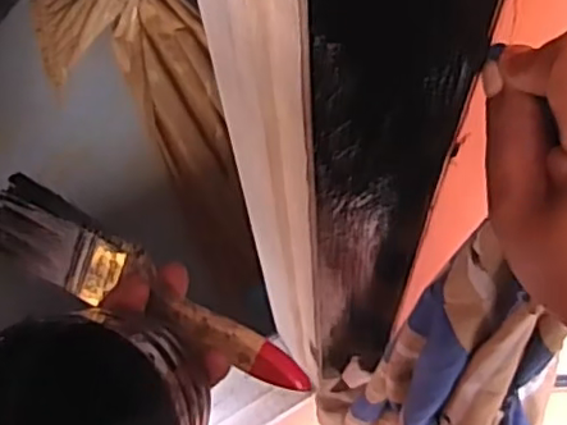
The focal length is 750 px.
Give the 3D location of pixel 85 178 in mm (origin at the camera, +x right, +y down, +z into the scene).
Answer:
(-478, -82, 1797)

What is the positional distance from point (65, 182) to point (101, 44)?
1.179 feet

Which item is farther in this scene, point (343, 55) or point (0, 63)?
point (0, 63)

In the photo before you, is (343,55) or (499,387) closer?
(343,55)

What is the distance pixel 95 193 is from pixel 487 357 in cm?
145.3

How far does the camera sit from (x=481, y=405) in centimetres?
51.8

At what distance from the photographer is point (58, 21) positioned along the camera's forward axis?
188.0cm

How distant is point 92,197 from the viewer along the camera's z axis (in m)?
1.788

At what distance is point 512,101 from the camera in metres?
0.283

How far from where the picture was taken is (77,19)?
1.879 metres

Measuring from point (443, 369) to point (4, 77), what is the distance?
5.525ft

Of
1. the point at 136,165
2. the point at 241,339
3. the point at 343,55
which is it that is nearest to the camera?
the point at 343,55

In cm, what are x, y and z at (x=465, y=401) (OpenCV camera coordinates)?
(12.5, 12.9, 51.3)

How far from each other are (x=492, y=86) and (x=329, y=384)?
57.1cm

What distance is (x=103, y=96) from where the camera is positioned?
1.826 metres

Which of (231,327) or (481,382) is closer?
(231,327)

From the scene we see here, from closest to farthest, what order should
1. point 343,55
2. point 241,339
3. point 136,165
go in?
point 343,55 < point 241,339 < point 136,165

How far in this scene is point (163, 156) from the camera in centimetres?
180.0

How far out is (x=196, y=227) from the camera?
1.800m

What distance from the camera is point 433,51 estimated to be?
0.872 feet

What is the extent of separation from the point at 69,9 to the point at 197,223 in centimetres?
64.3

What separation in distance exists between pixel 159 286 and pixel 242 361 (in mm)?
54

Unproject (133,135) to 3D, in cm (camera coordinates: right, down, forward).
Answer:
(-35.9, -18.6, 179.0)
